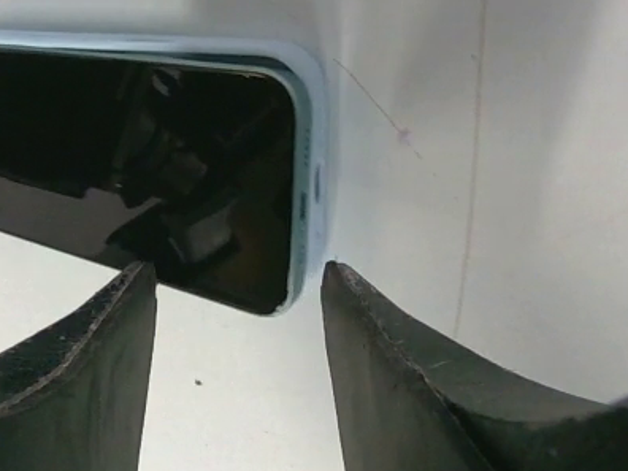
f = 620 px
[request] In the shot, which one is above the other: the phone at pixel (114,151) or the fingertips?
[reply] the phone at pixel (114,151)
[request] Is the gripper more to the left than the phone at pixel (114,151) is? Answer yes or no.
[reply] no
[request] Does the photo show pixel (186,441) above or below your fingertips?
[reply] below
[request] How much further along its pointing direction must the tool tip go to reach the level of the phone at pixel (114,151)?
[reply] around 0.059 m
